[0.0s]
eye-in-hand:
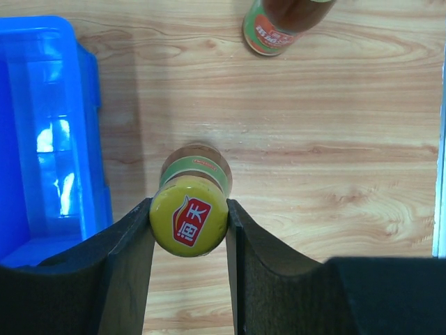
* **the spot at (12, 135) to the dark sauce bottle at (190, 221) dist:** 25.0 cm.
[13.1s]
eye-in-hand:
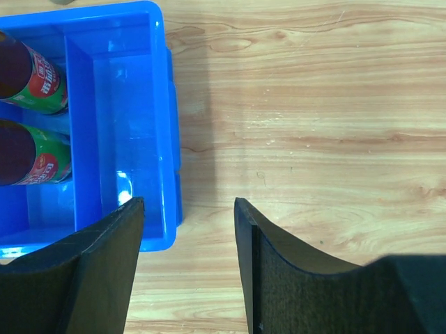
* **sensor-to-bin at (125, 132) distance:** 31.2 cm.
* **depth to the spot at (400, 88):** 32.0 cm.
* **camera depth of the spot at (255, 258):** 8.7 cm.
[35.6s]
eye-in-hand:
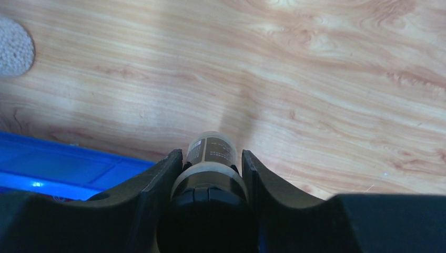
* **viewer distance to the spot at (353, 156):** 23.5 cm.
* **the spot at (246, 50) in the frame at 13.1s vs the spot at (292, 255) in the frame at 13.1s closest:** The spot at (292, 255) in the frame at 13.1s.
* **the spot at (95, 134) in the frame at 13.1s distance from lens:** 30.3 cm.
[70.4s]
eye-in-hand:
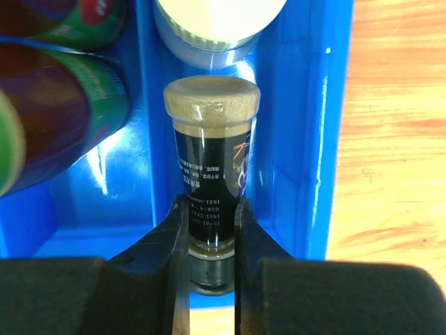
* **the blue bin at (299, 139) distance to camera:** 15.8 cm.
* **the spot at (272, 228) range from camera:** 22.4 cm.
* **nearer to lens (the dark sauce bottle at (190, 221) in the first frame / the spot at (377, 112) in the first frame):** The dark sauce bottle at (190, 221) in the first frame.
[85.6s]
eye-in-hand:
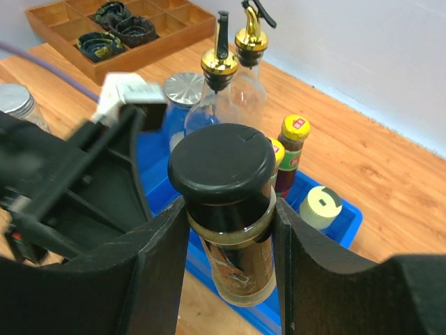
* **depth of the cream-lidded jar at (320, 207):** 37.2 cm.
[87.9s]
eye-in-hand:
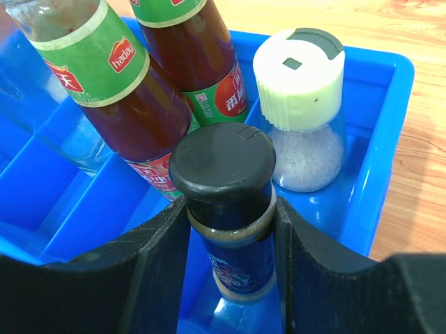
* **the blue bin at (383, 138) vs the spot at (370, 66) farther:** The spot at (370, 66).
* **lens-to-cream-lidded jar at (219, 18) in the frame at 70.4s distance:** 9.3 cm.
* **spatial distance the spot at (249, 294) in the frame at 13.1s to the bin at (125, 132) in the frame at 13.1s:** 25.4 cm.
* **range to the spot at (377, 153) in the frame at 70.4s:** 23.4 cm.
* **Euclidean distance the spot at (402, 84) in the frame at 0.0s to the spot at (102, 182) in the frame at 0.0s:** 33.8 cm.
